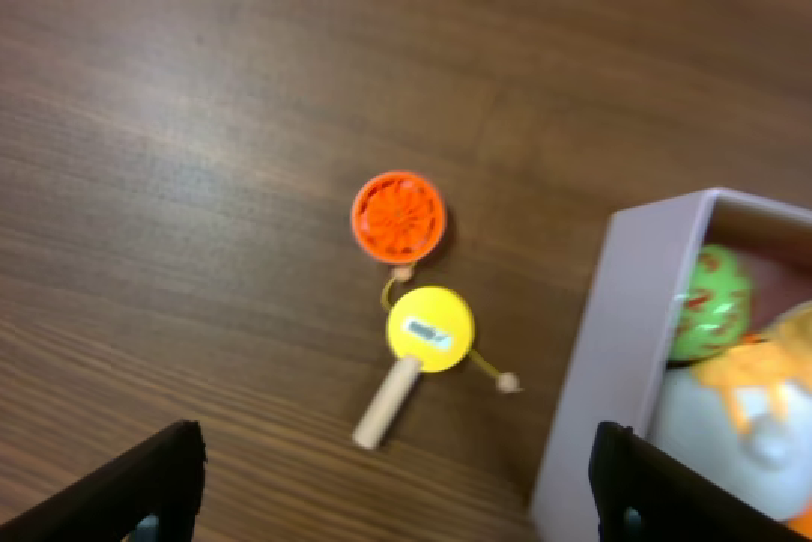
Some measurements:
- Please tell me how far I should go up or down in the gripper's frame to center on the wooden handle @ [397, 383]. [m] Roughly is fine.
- It's 0.11 meters down.
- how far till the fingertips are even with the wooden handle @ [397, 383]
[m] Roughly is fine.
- Around 0.15 meters to go.
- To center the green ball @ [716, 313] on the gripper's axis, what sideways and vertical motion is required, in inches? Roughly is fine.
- Move 6 inches right and 2 inches down.
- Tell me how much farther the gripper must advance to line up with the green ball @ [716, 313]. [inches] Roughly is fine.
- About 5 inches.
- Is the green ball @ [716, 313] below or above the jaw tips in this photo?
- In the photo, the green ball @ [716, 313] is above the jaw tips.
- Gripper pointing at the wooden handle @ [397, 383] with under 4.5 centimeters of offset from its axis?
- no
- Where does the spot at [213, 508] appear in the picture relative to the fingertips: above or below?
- In the picture, the spot at [213, 508] is below the fingertips.
